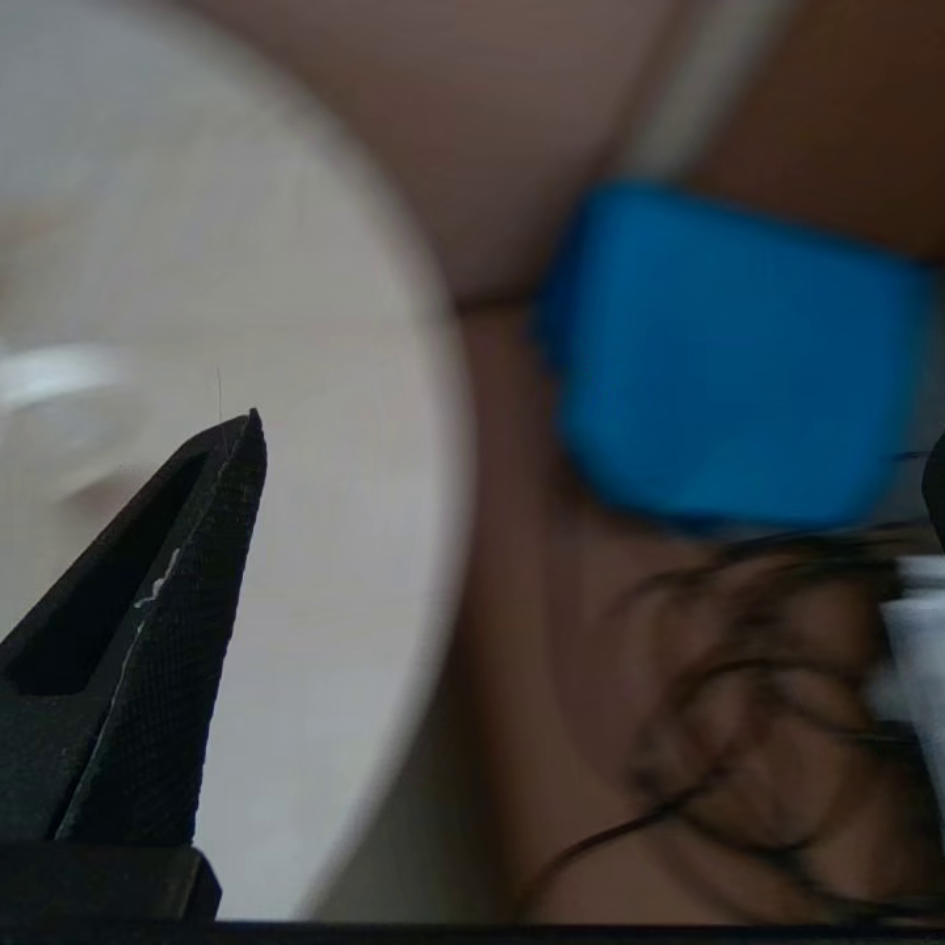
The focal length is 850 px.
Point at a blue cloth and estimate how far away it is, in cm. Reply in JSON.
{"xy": [729, 326], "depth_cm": 65.6}
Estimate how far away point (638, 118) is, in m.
0.623
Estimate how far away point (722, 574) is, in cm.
69.8
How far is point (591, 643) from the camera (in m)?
0.652
